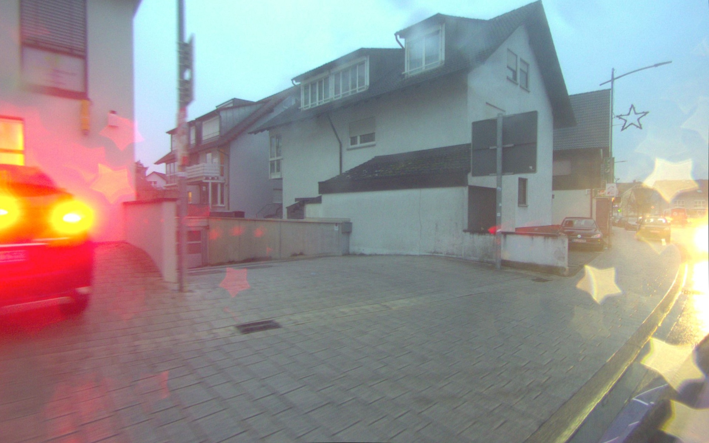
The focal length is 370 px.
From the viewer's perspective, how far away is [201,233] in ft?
73.9

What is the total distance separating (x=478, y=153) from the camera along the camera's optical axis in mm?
10229

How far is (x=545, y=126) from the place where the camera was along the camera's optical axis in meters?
19.9

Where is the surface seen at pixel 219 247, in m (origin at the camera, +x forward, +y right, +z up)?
(21.50, -7.63, -1.70)

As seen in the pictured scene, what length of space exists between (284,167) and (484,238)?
15.4m

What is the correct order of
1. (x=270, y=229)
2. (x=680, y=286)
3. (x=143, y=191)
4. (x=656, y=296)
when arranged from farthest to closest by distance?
(x=143, y=191) > (x=270, y=229) > (x=680, y=286) > (x=656, y=296)

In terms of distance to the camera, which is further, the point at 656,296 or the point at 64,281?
the point at 656,296

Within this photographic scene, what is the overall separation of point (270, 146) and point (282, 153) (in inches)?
63.5

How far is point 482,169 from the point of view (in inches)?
401

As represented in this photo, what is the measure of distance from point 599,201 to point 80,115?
3028cm

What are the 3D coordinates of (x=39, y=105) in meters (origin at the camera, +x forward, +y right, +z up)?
(8.28, -7.01, 2.42)

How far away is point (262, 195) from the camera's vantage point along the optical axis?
29194 millimetres

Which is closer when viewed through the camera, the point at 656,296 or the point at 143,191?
the point at 656,296

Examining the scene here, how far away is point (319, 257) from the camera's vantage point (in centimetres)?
1272

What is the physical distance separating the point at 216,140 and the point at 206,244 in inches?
361

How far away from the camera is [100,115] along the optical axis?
9.01m

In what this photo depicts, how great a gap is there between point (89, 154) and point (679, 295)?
1329 centimetres

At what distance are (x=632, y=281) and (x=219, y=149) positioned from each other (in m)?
26.1

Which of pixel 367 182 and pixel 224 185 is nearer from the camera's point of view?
pixel 367 182

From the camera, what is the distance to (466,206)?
36.0 ft

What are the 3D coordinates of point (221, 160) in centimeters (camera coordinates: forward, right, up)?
(2837, -991, 425)

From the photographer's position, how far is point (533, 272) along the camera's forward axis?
9232 mm

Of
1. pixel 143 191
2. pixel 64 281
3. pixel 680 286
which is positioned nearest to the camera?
pixel 64 281
